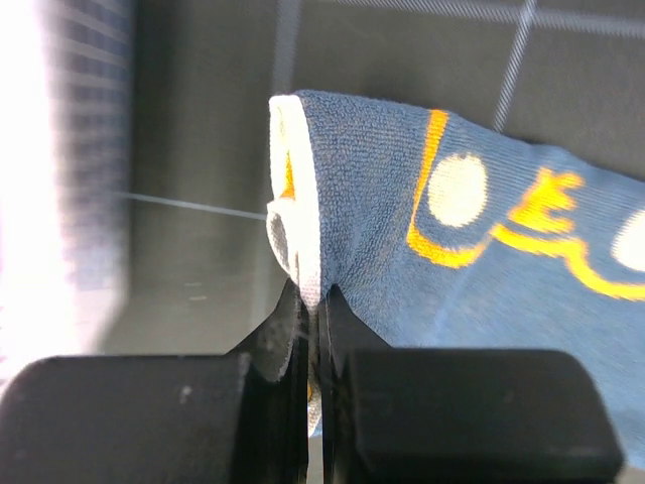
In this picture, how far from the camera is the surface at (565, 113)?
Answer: 7 inches
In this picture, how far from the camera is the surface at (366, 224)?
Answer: 6 inches
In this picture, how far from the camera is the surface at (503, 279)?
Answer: 8 inches
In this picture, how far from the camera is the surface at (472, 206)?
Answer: 7 inches
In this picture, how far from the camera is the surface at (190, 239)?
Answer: 9 inches
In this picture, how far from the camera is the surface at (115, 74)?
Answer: 7 inches
